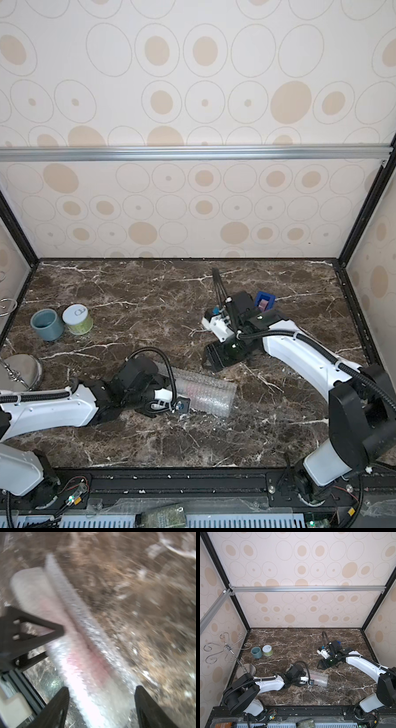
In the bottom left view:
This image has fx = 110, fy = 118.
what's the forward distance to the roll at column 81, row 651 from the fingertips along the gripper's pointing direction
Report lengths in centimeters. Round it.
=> 9 centimeters
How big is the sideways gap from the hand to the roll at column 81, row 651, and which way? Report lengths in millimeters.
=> 35 millimeters to the left
